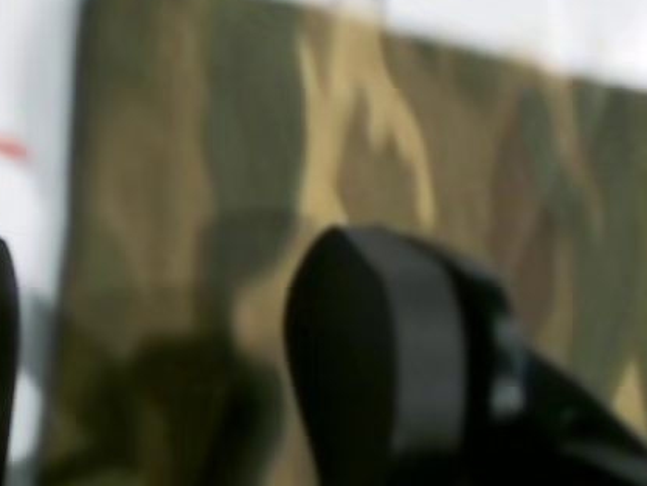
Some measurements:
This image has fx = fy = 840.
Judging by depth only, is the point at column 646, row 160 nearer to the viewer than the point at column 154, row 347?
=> nope
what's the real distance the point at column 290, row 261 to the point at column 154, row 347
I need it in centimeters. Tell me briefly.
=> Best guess: 2.6 centimeters.
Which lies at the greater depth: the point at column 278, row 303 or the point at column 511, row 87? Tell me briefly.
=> the point at column 511, row 87
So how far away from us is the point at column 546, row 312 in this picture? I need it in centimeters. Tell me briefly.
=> Depth: 14.9 centimeters.
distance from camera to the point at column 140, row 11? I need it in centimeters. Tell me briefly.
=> 14.0 centimeters, roughly.
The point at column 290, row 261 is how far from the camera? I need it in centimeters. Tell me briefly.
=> About 13.7 centimeters from the camera.
